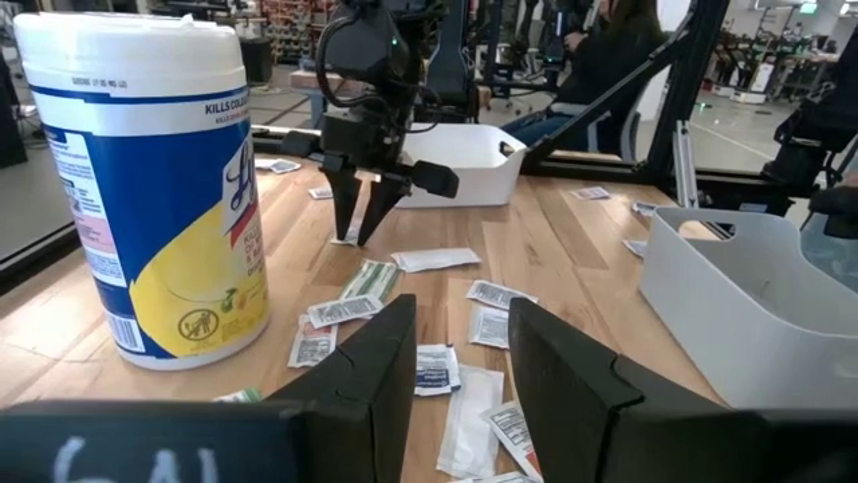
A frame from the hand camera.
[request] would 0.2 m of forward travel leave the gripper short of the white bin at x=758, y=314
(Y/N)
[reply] N
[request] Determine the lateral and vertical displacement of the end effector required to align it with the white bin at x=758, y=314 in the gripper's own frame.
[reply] 0.194 m right; 0.078 m down
